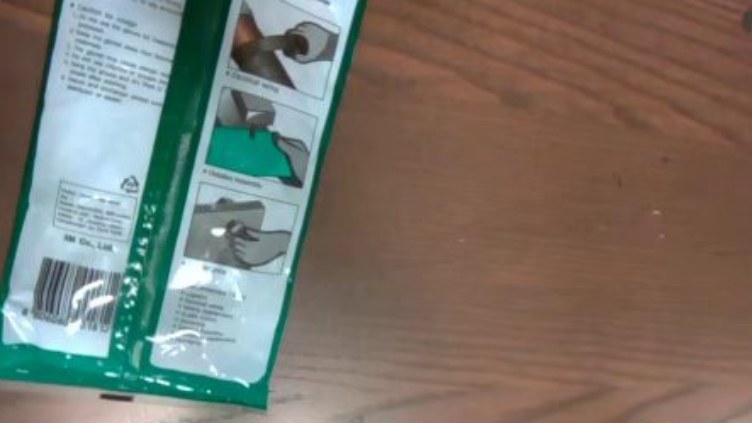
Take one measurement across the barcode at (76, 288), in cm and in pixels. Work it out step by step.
Actual span ≈ 3.0 cm
Edges: (69, 325), (82, 265)
Span in the image = √((82 − 69)² + (325 − 265)²) = 61 px
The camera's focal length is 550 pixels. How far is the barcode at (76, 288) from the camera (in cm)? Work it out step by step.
Depth = focal length × actual span / span in the image = 550 × 3.0 / 61 = 27.0 cm
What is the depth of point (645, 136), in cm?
36.3
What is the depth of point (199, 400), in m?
0.297
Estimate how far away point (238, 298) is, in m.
0.290
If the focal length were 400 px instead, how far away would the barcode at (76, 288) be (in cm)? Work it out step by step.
Depth = focal length × actual span / span in the image = 400 × 3.0 / 61 = 19.7 cm
